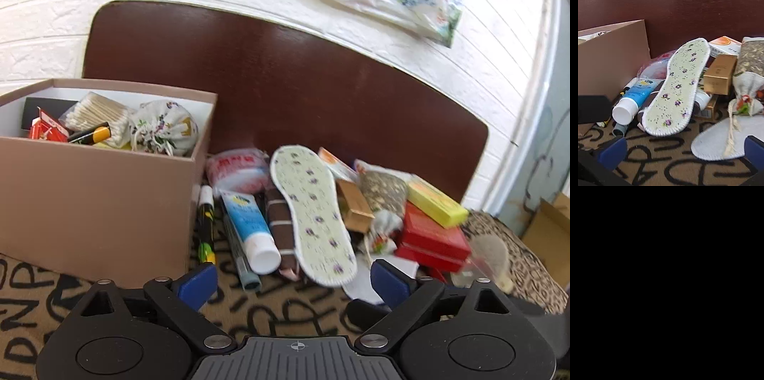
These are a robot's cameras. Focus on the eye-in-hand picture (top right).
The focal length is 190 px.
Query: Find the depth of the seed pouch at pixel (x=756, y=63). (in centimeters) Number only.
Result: 23.1
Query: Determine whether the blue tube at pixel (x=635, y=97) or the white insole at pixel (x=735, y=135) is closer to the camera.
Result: white insole
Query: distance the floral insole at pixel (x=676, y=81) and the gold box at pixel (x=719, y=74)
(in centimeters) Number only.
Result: 5.9
